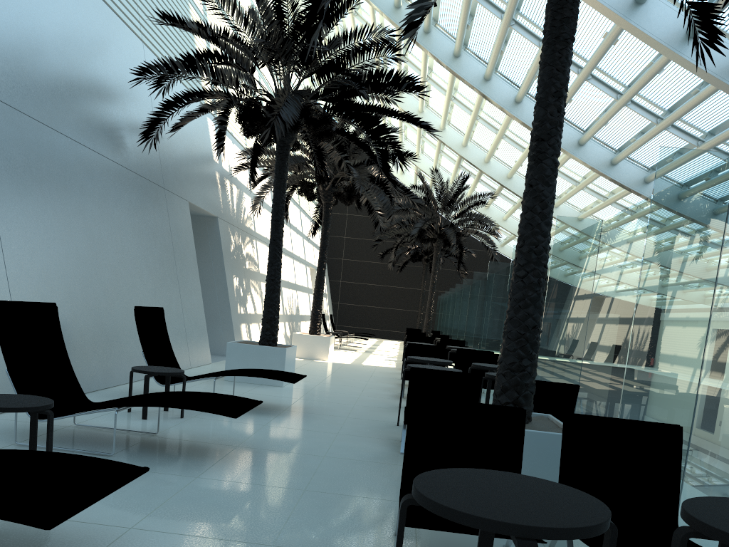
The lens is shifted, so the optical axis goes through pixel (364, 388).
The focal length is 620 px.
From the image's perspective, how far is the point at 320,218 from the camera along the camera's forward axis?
17.8 m

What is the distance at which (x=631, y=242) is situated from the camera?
592 cm

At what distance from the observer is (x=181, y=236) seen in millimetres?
11875

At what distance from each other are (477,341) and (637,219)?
32.0 feet

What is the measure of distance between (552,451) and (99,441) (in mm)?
3814

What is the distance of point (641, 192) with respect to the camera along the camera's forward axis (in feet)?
51.4

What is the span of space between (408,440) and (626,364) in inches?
68.0

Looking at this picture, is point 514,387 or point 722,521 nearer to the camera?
point 722,521

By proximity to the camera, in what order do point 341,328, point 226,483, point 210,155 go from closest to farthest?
1. point 226,483
2. point 210,155
3. point 341,328

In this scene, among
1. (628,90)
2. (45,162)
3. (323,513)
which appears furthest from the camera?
(628,90)

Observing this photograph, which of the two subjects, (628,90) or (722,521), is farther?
(628,90)

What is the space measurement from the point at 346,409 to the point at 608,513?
260 inches

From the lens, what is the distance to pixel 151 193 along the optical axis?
1062 centimetres

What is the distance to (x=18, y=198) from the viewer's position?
268 inches

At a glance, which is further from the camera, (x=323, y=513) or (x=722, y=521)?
(x=323, y=513)

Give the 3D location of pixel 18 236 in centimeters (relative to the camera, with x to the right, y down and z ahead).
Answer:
(-376, -166, 674)

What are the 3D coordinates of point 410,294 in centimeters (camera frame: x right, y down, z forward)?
(258, -531, 3485)

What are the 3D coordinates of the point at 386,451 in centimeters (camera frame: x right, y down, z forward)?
(22, 63, 625)

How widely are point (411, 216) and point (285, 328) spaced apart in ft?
21.4

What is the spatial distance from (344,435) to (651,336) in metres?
3.47

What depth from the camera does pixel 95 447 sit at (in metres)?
5.23

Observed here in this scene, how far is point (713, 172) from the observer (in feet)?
13.6

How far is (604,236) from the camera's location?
681 cm
